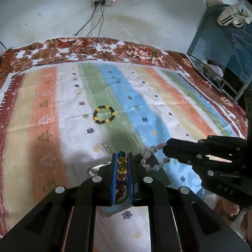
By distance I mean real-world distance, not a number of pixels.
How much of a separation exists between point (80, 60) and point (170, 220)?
2.510 ft

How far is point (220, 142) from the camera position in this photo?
0.13m

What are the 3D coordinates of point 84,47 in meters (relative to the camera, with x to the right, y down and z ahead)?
(-0.308, -0.594, 0.722)

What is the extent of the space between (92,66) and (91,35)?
524 mm

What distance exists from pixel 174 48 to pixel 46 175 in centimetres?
159.5

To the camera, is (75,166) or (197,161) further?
(75,166)

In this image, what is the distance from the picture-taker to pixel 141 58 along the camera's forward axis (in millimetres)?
884

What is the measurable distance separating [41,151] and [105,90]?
13.28 inches

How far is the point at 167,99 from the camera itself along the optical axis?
0.56 metres

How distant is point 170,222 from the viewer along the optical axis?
4.1cm

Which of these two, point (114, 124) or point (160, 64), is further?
point (160, 64)

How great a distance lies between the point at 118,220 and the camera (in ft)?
0.62

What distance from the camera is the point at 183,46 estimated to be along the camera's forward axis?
1.13 meters

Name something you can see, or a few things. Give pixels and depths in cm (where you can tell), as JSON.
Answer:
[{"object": "striped cloth", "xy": [42, 135], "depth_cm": 26.4}, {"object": "floral blanket", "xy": [81, 50], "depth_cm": 69.0}, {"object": "blue rack", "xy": [236, 48]}, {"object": "multicoloured bead bracelet", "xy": [122, 164]}, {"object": "shiny tray", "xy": [95, 170]}, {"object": "pale pink bead bracelet", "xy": [152, 159]}]

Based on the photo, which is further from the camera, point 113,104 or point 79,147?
point 113,104

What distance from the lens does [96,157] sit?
27.6 centimetres

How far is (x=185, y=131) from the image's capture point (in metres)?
0.43

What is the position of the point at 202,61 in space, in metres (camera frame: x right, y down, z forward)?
(1.052, -0.874, 1.202)
